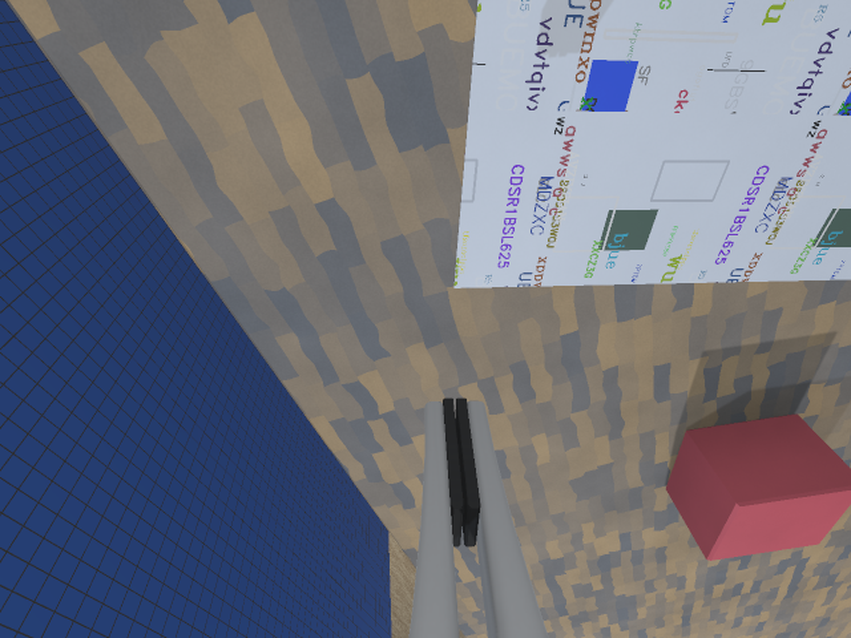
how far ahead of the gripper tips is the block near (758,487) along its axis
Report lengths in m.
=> 0.066 m
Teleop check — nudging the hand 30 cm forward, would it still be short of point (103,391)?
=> No
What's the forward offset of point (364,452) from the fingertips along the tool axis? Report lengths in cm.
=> 9.1 cm
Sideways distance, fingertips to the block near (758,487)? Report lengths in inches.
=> 6.1 in to the right
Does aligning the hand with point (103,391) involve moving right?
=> No
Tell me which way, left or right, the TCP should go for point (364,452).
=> Left
